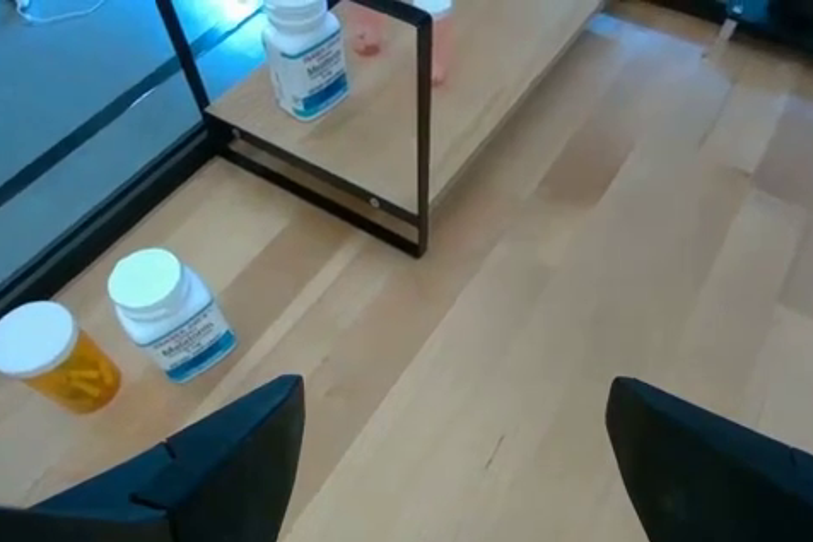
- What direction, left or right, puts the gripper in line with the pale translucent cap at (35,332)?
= left
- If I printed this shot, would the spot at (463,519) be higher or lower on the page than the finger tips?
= Lower
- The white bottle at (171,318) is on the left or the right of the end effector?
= left
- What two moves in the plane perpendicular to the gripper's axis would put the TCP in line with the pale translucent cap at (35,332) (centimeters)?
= 21.2 to the left and 5.6 down
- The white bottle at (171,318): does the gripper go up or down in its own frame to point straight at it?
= down
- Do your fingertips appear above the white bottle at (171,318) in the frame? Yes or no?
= No
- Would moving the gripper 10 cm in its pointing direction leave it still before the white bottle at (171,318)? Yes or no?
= Yes
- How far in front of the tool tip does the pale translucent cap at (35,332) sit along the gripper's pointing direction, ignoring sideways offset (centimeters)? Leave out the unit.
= 17.8
